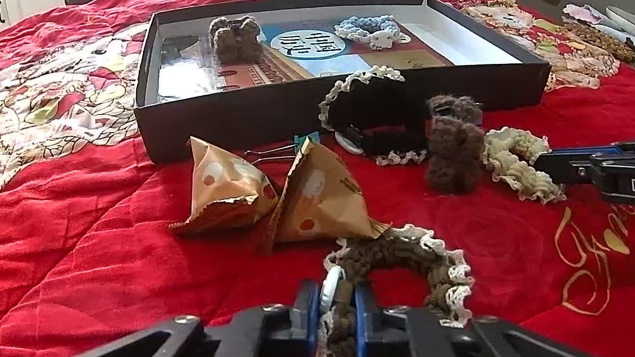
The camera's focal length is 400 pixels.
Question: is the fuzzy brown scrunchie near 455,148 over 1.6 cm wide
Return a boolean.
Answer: true

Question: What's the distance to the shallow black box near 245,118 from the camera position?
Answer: 23.3 cm

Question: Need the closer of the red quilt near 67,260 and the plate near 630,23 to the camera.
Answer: the red quilt

